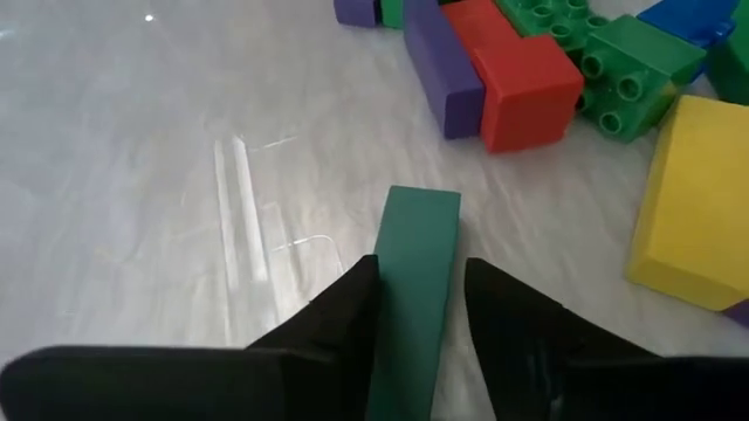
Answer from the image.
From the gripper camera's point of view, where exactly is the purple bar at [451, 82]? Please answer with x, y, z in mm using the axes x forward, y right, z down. (141, 27, -49)
